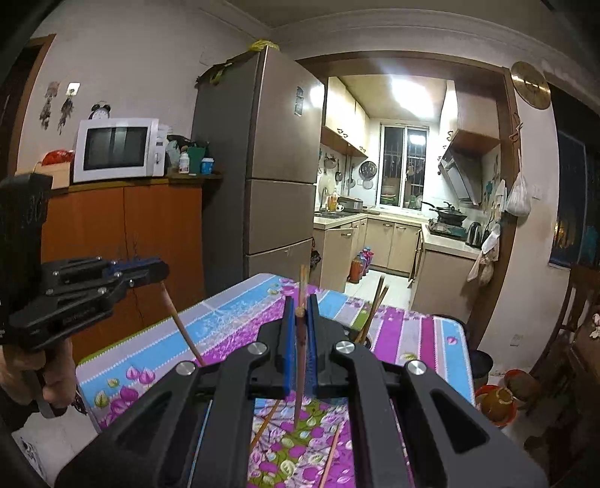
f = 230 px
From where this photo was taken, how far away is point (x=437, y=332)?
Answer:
About 55.6 cm
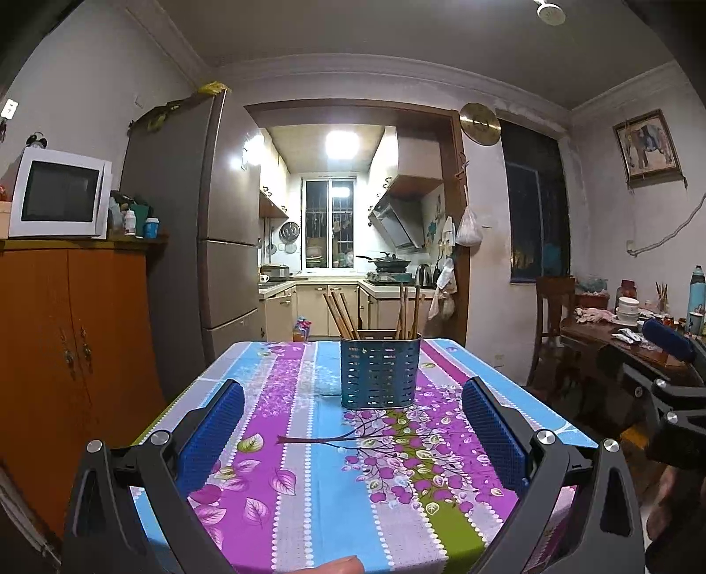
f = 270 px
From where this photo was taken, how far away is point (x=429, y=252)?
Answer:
About 235.8 cm
